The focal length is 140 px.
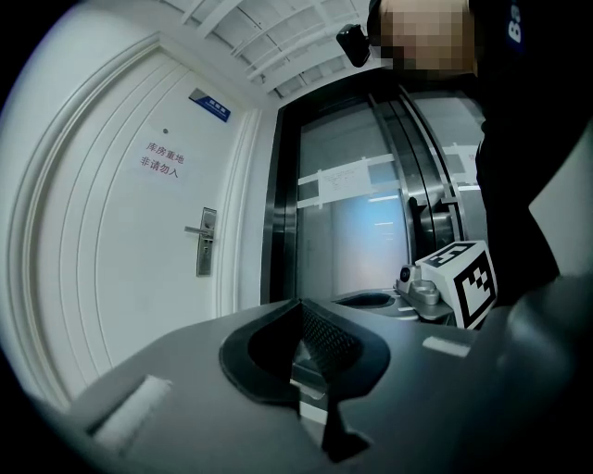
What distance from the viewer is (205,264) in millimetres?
591

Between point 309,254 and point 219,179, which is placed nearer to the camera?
point 219,179

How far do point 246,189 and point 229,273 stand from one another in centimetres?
51.6

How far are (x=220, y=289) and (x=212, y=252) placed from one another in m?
0.190

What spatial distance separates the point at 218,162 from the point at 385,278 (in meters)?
1.123

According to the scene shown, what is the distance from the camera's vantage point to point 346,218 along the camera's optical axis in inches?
31.69

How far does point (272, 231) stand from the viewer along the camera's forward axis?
89.5 cm

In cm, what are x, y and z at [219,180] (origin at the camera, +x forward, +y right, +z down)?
(70.0, -45.5, -30.8)

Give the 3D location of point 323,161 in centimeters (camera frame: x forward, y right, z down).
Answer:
(96.2, 18.2, -54.2)

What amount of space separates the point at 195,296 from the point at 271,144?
1.249m

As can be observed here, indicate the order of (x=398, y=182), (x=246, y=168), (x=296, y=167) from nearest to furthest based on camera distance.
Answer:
(x=398, y=182) < (x=246, y=168) < (x=296, y=167)

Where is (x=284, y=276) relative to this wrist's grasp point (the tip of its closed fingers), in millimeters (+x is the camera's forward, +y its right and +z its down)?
(816, -107, 237)

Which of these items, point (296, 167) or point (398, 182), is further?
point (296, 167)

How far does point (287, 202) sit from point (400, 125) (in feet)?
3.244

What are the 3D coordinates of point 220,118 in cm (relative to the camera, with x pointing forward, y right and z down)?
(67.7, -51.6, -75.8)

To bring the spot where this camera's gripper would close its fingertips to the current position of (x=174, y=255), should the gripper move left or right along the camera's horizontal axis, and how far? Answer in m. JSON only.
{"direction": "left", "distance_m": 0.543}

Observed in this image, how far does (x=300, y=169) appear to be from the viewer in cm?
105.9

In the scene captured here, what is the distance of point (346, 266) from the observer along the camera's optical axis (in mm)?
754

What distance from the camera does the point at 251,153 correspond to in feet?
2.783

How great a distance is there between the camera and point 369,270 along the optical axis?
0.686 metres

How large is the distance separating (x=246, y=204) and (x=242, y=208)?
6.2 cm

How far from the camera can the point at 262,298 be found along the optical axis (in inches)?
32.20

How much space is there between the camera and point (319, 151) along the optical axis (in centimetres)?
100.4

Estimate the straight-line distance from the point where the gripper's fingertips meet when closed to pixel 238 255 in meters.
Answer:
0.695

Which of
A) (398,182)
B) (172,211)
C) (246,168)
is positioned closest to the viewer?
(172,211)

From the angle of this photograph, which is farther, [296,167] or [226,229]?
[296,167]

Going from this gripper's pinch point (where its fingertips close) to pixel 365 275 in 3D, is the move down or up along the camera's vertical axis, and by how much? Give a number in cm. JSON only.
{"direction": "down", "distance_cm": 16.9}
